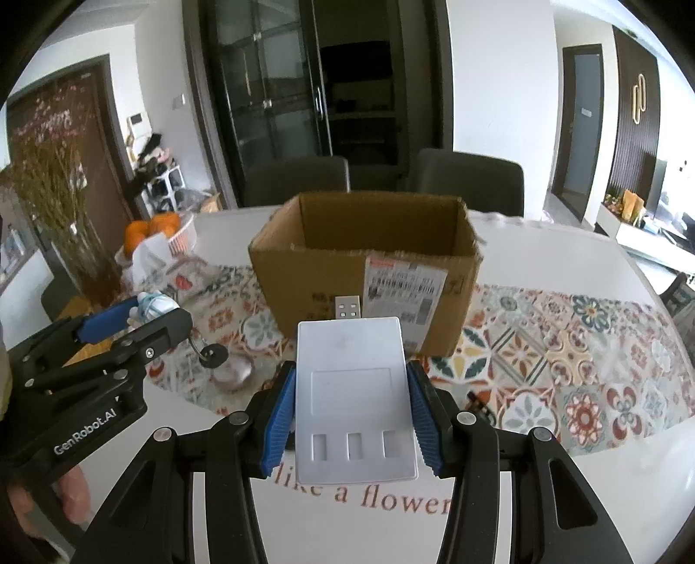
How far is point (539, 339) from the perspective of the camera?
31.9 cm

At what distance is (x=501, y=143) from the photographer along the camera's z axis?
1.09 metres

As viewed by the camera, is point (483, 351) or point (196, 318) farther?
point (196, 318)

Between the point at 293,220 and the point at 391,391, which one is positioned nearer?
the point at 391,391

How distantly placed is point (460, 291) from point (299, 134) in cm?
161.8

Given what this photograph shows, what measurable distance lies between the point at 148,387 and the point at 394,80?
5.755ft

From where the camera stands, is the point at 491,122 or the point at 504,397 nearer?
the point at 504,397

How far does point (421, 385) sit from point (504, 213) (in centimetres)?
82.8

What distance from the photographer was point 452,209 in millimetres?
322

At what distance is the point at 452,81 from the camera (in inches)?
36.61

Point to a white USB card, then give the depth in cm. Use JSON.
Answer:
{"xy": [354, 399], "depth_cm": 10.3}

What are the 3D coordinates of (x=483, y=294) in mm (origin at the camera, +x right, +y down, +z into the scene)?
(215, -7, 400)

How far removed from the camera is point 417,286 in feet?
0.81

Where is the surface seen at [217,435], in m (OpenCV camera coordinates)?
(-0.039, 0.040, 0.064)

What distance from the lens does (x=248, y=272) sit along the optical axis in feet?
1.66

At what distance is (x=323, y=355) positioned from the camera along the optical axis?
11.4 cm

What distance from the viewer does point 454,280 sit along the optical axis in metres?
0.23

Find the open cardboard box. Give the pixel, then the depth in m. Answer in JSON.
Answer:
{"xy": [369, 265], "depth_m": 0.241}

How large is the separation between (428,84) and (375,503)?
5.733ft
